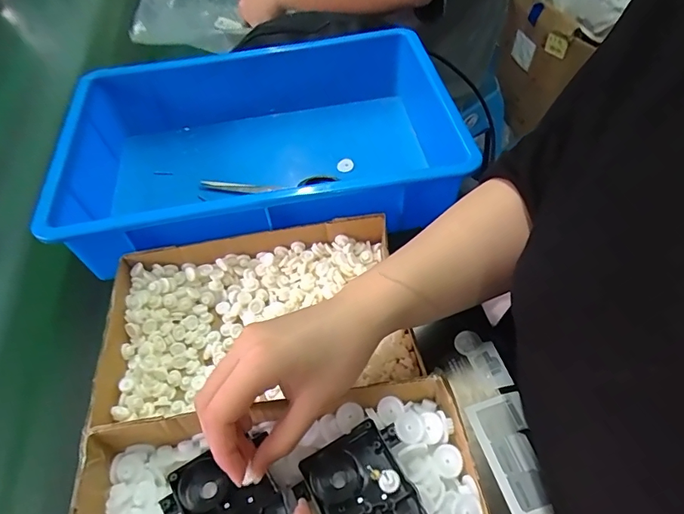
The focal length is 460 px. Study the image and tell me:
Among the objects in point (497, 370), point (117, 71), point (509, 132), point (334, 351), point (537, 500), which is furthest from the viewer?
point (509, 132)

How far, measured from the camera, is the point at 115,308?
0.393m

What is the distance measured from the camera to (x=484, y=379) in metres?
0.386

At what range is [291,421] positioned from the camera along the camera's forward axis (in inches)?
11.24

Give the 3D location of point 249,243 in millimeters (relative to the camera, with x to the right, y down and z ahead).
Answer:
(-89, -13, 440)

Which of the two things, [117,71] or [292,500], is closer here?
[292,500]

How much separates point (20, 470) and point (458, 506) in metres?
0.350

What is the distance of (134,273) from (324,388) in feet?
0.762

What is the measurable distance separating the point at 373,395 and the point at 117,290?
238 millimetres

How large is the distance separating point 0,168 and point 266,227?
78.8 centimetres

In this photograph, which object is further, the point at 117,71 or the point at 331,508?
the point at 117,71

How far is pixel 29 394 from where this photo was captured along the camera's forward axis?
426mm

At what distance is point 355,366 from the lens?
0.988 ft

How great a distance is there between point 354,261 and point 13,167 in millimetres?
856

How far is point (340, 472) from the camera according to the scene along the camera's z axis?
0.325 m

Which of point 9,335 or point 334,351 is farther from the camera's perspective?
point 9,335

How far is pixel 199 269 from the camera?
44.0cm

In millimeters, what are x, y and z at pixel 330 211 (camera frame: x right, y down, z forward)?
(-11, -43, 432)

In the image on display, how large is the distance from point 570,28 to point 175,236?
1247 mm

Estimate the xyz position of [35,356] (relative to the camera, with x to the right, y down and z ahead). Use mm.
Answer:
(-303, 98, 452)

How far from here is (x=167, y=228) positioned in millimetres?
410

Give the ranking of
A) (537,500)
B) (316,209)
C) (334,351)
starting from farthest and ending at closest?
1. (316,209)
2. (537,500)
3. (334,351)

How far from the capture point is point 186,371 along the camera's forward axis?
0.397m
